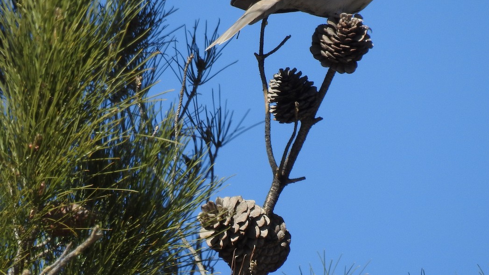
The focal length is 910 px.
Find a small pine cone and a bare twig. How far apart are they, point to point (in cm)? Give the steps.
Small pine cone: pixel (341, 43), depth ≈ 97.9 cm
Bare twig: pixel (266, 99), depth ≈ 98.5 cm
Offset in the image plane ≈ 10.1 cm
Depth offset = 98.5 - 97.9 = 0.6 cm
Total distance = sqrt(offset in the image plane^2 + depth offset^2) = sqrt(10.1^2 + 0.6^2) = 10.1 cm
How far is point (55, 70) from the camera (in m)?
0.768
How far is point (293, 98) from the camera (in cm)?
99.1
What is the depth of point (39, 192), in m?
0.780
